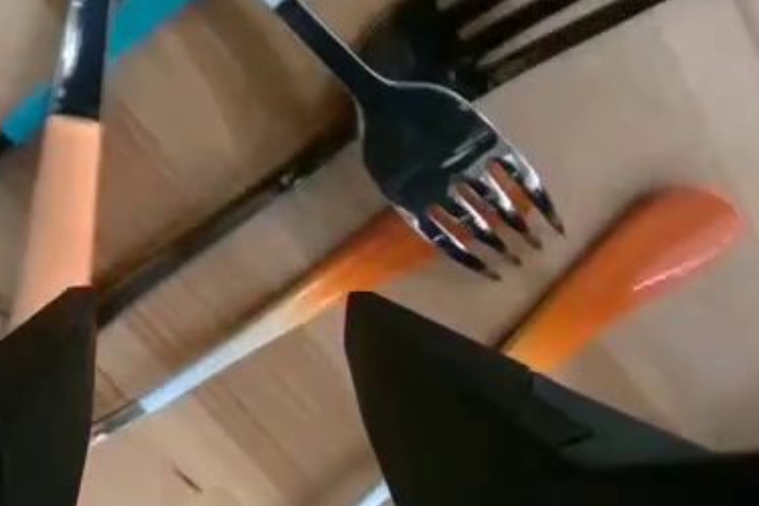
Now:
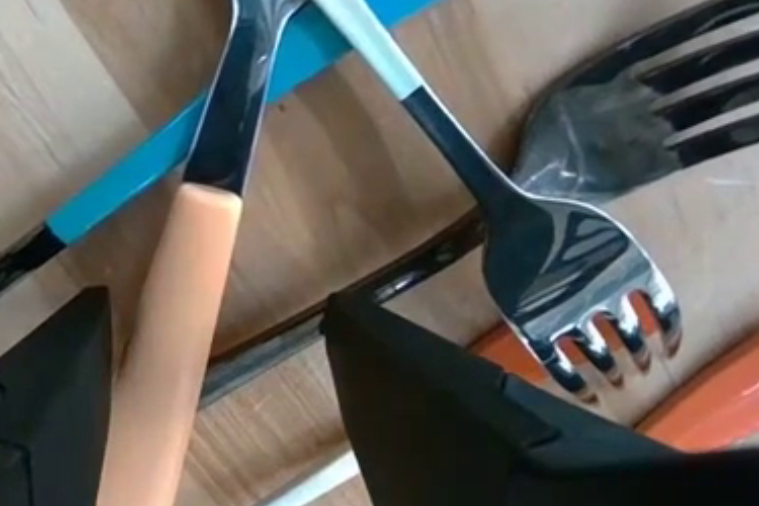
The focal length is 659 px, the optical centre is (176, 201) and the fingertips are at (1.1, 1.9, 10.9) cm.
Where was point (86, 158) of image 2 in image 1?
[30, 71]
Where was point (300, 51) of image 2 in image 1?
out of view
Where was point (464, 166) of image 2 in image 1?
[335, 63]
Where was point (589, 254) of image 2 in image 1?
[451, 135]
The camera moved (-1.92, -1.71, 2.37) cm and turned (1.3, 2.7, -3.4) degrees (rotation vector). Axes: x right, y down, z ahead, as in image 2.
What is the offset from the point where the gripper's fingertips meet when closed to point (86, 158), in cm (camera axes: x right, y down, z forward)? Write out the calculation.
Same point in image 1: (30, 71)
Lens distortion: small
Corrected for the turn = (30, 71) rotated by (-1.3, -2.7, 3.4) degrees = (5, 76)
Parallax in y = 76 - 158 = -82 px
Pixels from centre = 76 - 201 = -125 px
Depth = (focal length * move down - pixels from centre * move ahead) / parallax = (659 * (-1.71) - (-125) * 2.37) / (-82) = (-1126.89 - (-296.25)) / (-82) = -830.64 / (-82) = 10.1 cm
Right of the camera = (x - centre x) * depth / focal length = (86 - 176) * 10.1 / 659 = -1.4 cm
Down from the camera = (y - centre y) * depth / focal length = (158 - 201) * 10.1 / 659 = -0.7 cm
From the fingertips = (right, down, depth) - fingertips = (-1.4, -0.7, 10.1) - (1.1, 1.9, 10.9) = (-2.5, -2.6, -0.8) cm
Would closing now pinch that exact spot? no
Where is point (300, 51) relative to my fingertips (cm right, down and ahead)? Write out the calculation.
Same point in image 1: out of view, so can't triangulate
Depth by eye ~ 9.3 cm
Right of the camera = (x - centre x) * depth / focal length = (300 - 176) * 9.3 / 659 = 1.7 cm
Down from the camera = (y - centre y) * depth / focal length = (51 - 201) * 9.3 / 659 = -2.1 cm
From the fingertips = (right, down, depth) - fingertips = (1.7, -2.1, 9.3) - (1.1, 1.9, 10.9) = (0.6, -4.0, -1.6) cm
Would closing now pinch that exact spot? no
